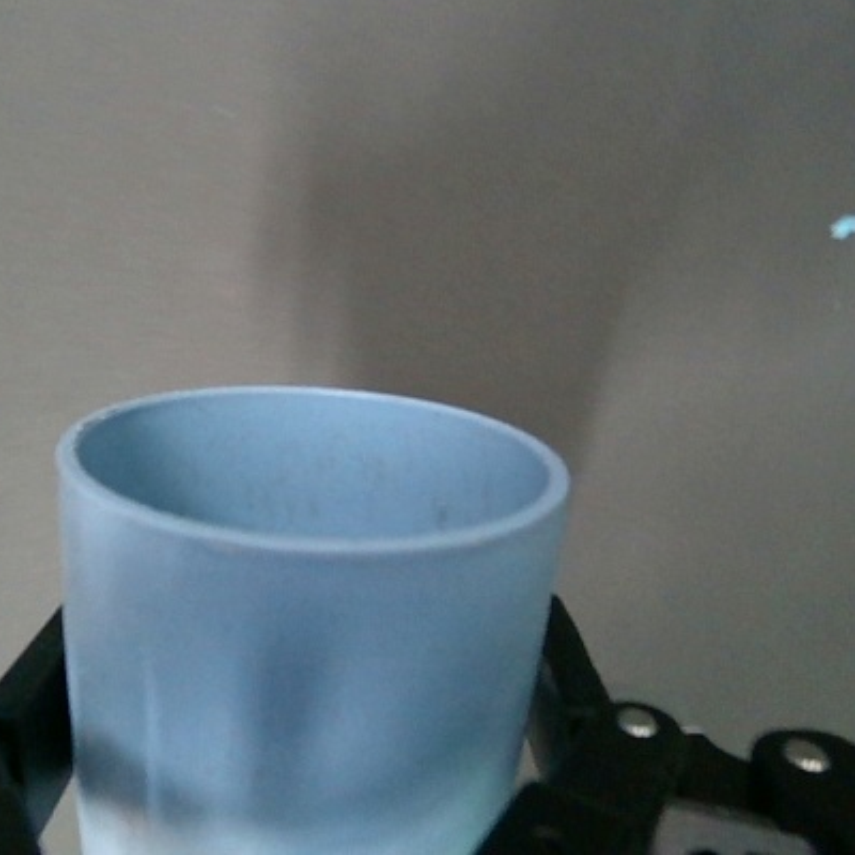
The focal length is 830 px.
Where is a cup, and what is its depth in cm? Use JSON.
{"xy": [308, 571], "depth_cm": 9.9}
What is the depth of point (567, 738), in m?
0.116
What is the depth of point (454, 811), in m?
0.117
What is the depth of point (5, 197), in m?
0.216
